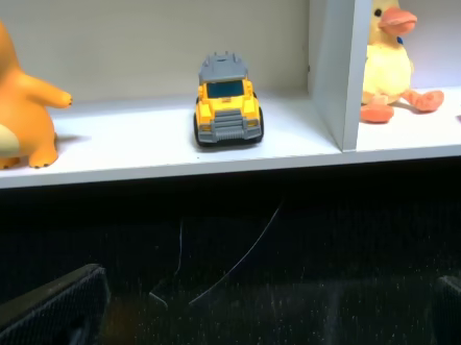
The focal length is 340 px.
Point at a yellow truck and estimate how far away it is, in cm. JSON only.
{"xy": [227, 101], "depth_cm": 30.7}
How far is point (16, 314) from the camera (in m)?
0.072
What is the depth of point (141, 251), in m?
0.346
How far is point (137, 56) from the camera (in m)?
0.429
